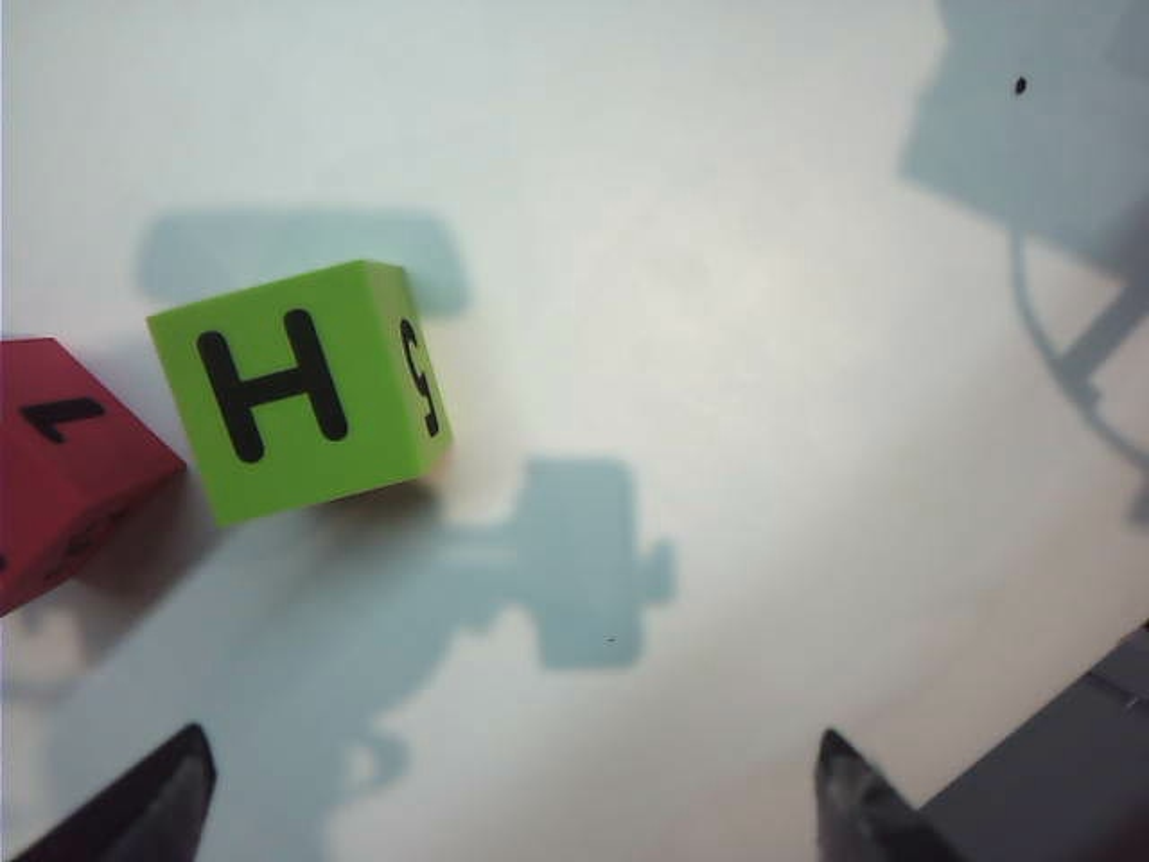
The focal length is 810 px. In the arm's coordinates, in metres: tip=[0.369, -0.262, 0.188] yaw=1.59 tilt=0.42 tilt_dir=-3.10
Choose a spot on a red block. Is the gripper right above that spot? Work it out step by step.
Red block: at (81, 462)
Where the gripper would land: (561, 516)
Error right in the image: about -0.115 m
Error up in the image: about 0.018 m
Image right, in the arm's axes = (cos(yaw), sin(yaw)) = (cos(1.59), sin(1.59)) = (-0.019, 1.000)
Image up, in the arm's axes = (-sin(yaw), cos(yaw)) = (-1.000, -0.019)
Move = error right * image right + error up * image up = -0.115 * (-0.019, 1.000) + 0.018 * (-1.000, -0.019) = (-0.016, -0.115) m
New position = tip + move = (0.369, -0.262) + (-0.016, -0.115) = (0.353, -0.377) m
Distance to move = sqrt((-0.016)^2 + (-0.115)^2) = 0.116 m
Lined up (within 0.02 m)? 0.116 >= 0.02, so no
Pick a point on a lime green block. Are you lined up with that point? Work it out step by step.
Lime green block: at (300, 378)
Where the gripper would land: (561, 516)
Error right in the image: about -0.058 m
Error up in the image: about 0.041 m
Image right, in the arm's axes = (cos(yaw), sin(yaw)) = (cos(1.59), sin(1.59)) = (-0.019, 1.000)
Image up, in the arm's axes = (-sin(yaw), cos(yaw)) = (-1.000, -0.019)
Move = error right * image right + error up * image up = -0.058 * (-0.019, 1.000) + 0.041 * (-1.000, -0.019) = (-0.040, -0.059) m
New position = tip + move = (0.369, -0.262) + (-0.040, -0.059) = (0.329, -0.321) m
Distance to move = sqrt((-0.040)^2 + (-0.059)^2) = 0.071 m
Lined up (within 0.02 m)? 0.071 >= 0.02, so no
